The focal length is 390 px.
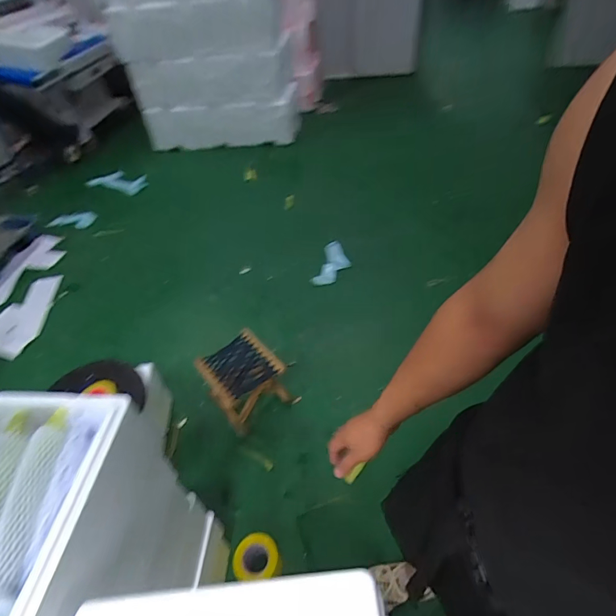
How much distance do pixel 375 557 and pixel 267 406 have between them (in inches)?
25.42

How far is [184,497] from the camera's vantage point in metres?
0.93

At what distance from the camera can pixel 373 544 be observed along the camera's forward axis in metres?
1.24

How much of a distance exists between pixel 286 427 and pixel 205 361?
415mm

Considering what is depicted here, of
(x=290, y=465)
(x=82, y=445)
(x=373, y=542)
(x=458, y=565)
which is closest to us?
(x=458, y=565)

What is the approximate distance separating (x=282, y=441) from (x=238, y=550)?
1.471 ft

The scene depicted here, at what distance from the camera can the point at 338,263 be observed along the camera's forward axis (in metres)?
2.27

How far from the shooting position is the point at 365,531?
1.25 meters

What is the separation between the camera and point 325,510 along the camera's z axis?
127.9cm

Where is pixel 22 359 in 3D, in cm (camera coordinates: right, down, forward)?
(-144.3, 26.0, 197.3)

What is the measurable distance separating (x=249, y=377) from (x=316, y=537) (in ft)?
1.92

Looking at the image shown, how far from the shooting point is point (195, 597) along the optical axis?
44.6 centimetres

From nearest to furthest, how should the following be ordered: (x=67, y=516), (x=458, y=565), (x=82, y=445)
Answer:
(x=458, y=565)
(x=67, y=516)
(x=82, y=445)

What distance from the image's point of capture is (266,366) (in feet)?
4.94

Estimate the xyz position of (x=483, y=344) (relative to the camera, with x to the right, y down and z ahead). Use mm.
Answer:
(197, 41, 439)

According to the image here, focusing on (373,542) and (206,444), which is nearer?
(373,542)

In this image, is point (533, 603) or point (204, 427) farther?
point (204, 427)

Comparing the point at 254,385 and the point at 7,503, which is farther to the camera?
the point at 254,385

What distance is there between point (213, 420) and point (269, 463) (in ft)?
1.06

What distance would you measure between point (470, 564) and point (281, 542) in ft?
3.61

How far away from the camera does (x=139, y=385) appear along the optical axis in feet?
4.81

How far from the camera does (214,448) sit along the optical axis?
57.50 inches

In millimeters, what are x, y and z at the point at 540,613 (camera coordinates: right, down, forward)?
(186, 244, 312)
